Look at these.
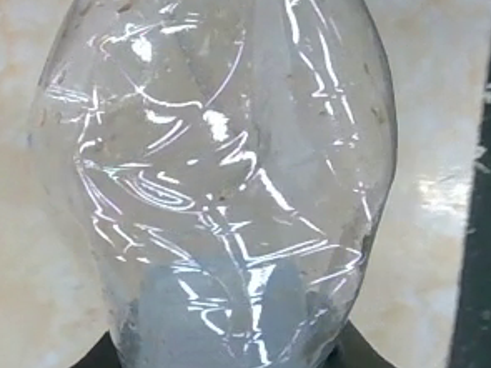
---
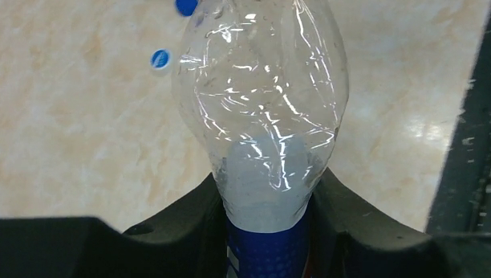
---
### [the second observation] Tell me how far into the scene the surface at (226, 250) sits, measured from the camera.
4.4 inches

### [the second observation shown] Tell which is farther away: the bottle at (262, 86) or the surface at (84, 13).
the surface at (84, 13)

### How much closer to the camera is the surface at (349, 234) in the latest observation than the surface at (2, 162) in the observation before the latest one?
12.0 inches

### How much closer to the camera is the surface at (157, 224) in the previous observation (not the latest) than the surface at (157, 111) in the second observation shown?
13.0 inches

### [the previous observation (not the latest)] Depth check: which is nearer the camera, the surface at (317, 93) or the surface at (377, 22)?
the surface at (317, 93)

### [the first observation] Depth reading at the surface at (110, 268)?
3.6 inches

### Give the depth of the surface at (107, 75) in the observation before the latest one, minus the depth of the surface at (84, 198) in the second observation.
-12.7 inches

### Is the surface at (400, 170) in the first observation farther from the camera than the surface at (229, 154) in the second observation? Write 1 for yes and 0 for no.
1

